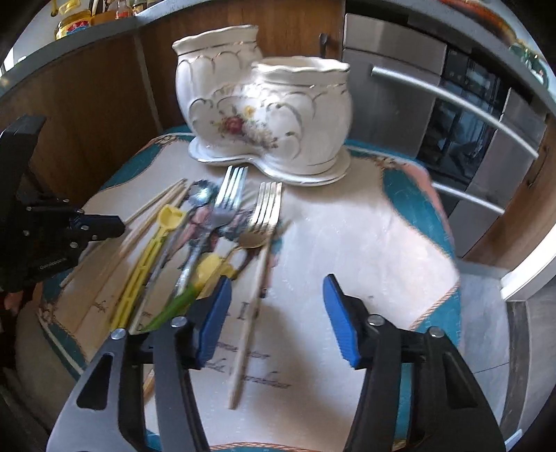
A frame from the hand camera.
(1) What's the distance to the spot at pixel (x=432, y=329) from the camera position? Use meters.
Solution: Roughly 0.062 meters from the viewpoint.
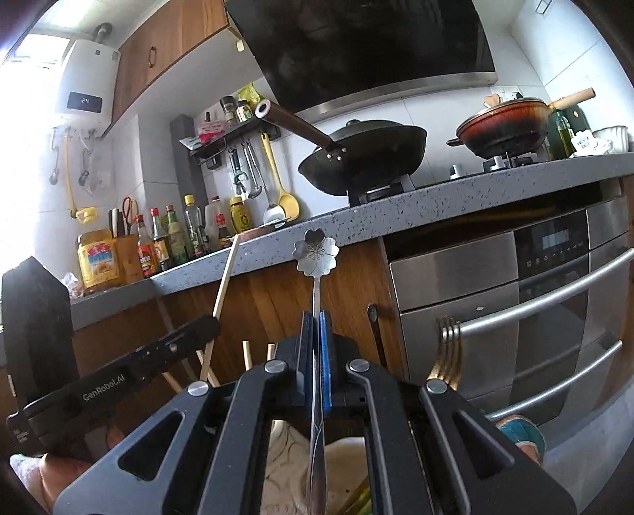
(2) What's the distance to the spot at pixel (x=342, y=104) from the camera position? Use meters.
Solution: Roughly 0.759 meters from the viewpoint.
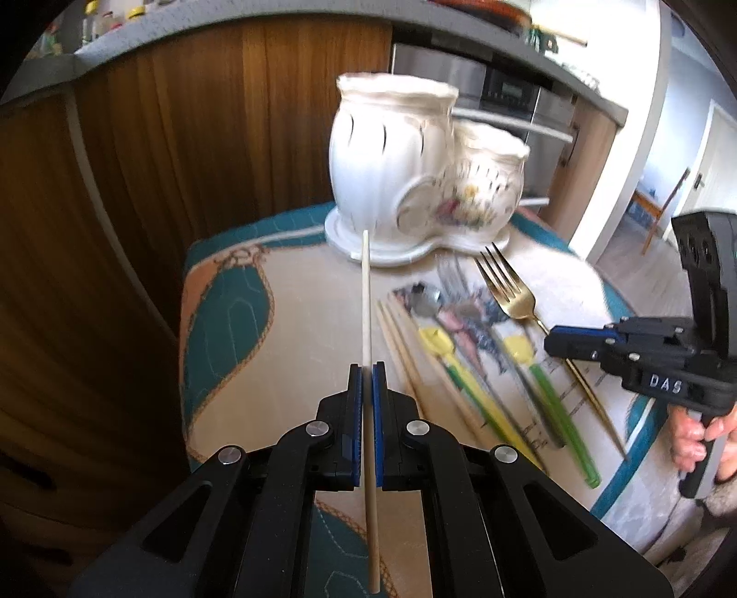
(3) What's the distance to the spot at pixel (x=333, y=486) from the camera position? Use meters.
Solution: Roughly 0.065 meters from the viewpoint.
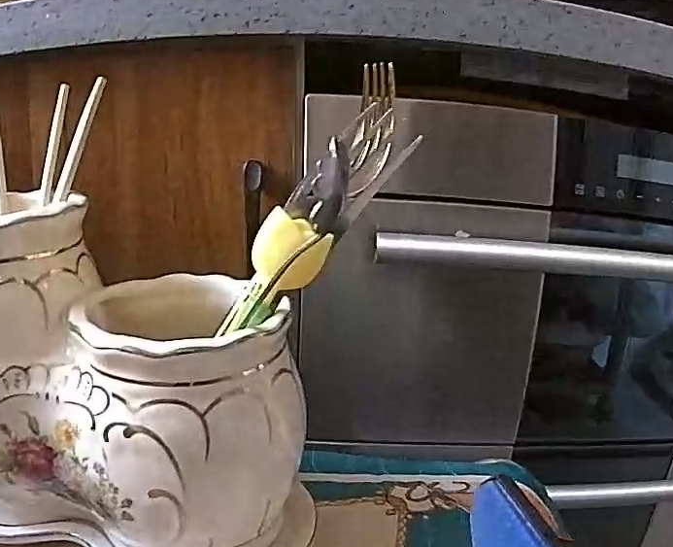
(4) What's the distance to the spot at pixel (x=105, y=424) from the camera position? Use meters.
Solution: Roughly 0.180 meters from the viewpoint.
